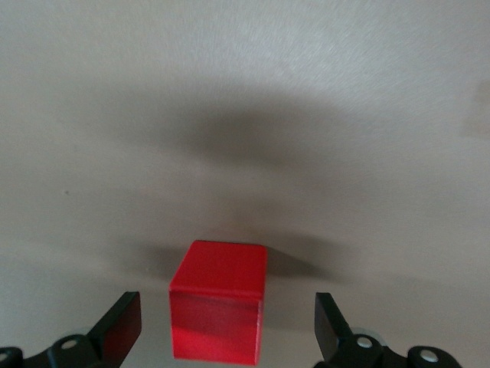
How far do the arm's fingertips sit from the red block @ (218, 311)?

9 mm

